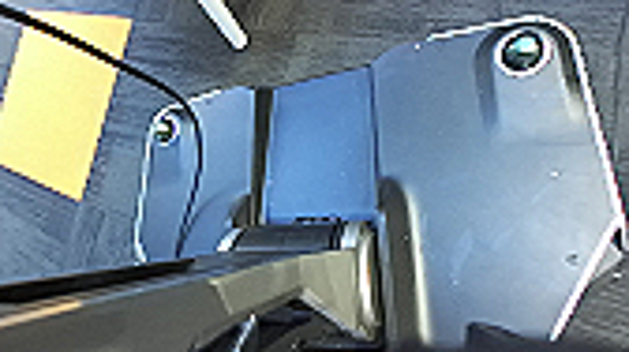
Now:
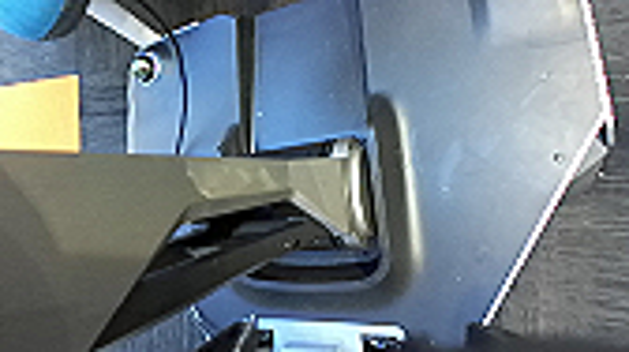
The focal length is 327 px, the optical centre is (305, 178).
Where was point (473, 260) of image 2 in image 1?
out of view
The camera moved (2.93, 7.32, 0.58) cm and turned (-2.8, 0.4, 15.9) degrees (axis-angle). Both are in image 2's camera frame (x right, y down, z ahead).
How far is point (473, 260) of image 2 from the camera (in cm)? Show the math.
Match in image 1: out of view, so can't triangulate
Depth by eye: about 35.3 cm
